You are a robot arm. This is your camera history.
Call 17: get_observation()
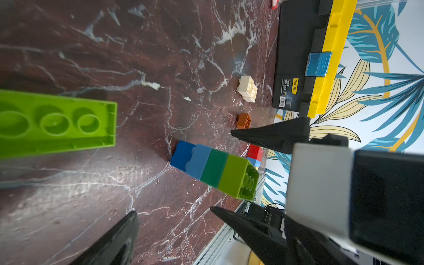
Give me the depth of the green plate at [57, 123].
roughly 0.090 meters
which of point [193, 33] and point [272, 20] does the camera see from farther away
point [272, 20]
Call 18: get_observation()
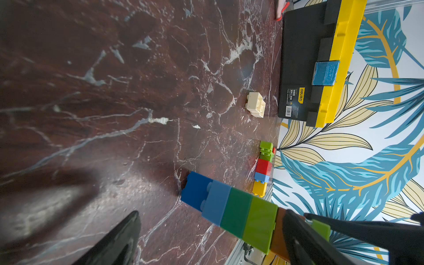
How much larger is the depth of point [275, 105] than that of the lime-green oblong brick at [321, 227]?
roughly 0.439 meters
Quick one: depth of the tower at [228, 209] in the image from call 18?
roughly 0.123 meters
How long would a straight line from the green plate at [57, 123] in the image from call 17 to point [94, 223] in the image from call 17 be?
roughly 0.088 meters
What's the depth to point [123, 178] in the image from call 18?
roughly 0.113 meters
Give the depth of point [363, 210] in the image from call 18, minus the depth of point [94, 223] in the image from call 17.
0.472 meters
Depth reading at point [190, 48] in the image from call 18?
roughly 0.151 meters
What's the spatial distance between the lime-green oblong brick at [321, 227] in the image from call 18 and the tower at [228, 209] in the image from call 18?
roughly 0.064 meters
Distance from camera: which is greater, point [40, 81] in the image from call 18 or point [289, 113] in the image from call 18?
point [289, 113] in the image from call 18
